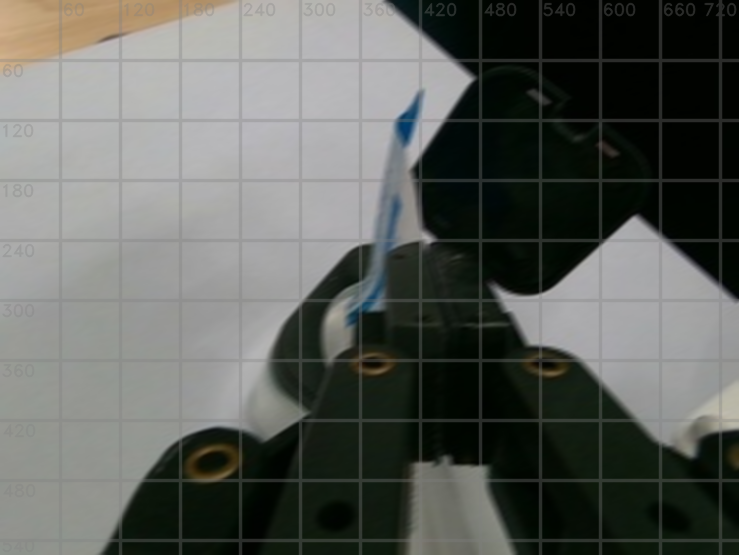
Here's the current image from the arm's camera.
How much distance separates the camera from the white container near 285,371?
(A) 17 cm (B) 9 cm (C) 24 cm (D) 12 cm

A

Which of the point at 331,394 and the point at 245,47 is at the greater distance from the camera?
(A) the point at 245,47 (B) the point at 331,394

A

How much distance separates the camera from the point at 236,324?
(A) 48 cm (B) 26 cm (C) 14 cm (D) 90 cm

B

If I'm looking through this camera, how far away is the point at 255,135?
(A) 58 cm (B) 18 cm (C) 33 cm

C

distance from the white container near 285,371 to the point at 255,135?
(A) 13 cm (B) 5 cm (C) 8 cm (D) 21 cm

D

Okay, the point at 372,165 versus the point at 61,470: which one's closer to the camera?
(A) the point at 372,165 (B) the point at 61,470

B

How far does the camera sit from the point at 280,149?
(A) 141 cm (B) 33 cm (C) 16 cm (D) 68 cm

B

